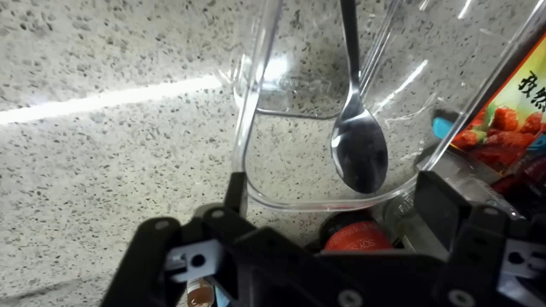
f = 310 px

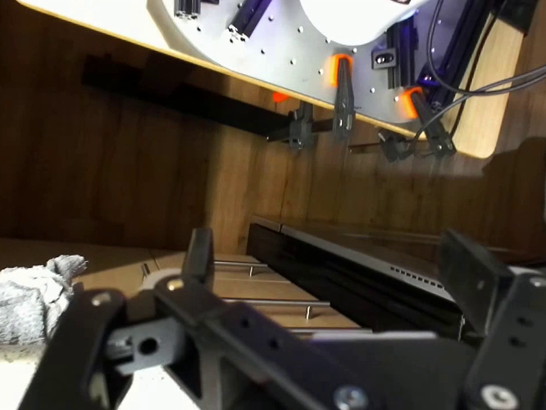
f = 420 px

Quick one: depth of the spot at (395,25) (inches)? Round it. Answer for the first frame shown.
9

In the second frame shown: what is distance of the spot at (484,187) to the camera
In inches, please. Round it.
66

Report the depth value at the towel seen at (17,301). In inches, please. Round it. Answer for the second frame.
17

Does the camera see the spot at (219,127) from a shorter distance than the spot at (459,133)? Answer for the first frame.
Yep.

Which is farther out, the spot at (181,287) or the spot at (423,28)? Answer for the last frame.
spot at (423,28)

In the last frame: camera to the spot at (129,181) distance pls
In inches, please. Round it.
45

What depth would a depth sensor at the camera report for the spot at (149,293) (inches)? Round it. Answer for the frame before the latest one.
3

